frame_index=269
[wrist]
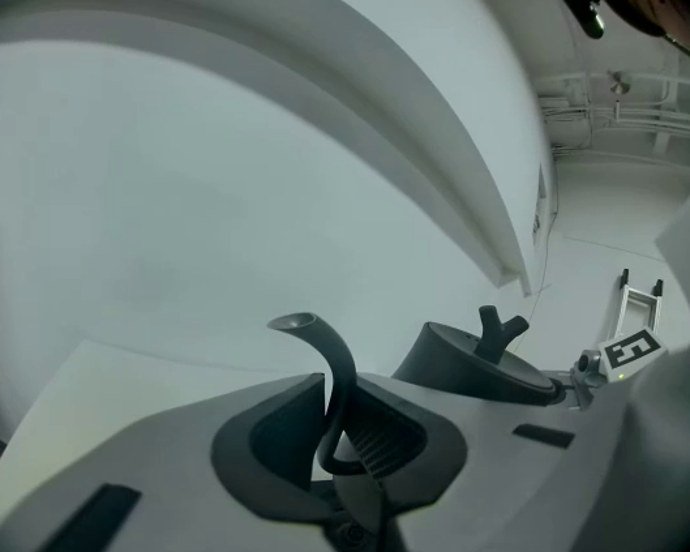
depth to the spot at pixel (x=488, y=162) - 18 in
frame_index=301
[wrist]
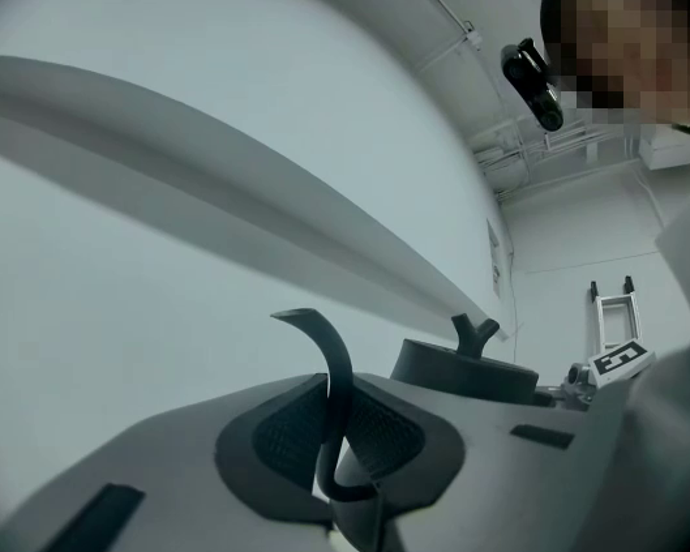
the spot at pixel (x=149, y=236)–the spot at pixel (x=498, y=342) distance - 86 in
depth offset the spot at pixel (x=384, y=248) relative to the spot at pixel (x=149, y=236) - 10 in
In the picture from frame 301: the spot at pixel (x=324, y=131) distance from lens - 14 in
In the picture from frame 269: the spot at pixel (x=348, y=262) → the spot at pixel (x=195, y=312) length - 14 in
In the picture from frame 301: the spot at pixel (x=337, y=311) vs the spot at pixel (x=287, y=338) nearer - the spot at pixel (x=287, y=338)
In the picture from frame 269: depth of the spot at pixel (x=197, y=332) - 13 in
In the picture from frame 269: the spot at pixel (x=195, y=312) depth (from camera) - 13 in
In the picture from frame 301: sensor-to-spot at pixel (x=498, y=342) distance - 57 in
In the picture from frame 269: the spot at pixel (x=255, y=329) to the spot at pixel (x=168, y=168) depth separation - 6 in
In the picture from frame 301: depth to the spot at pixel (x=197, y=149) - 11 in
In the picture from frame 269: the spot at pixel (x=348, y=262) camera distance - 19 in
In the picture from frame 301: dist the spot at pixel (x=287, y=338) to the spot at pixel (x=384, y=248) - 13 in
